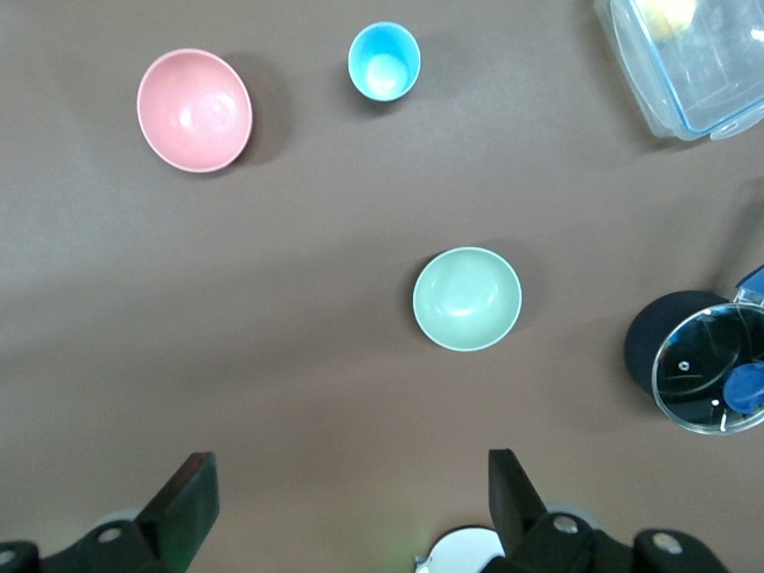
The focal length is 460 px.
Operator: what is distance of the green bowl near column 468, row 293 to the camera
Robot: 0.629 m
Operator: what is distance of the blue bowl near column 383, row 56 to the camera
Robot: 0.551 m
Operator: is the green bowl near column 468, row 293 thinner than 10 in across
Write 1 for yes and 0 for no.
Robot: 1
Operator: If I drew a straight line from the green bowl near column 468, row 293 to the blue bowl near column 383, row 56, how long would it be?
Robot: 0.316 m
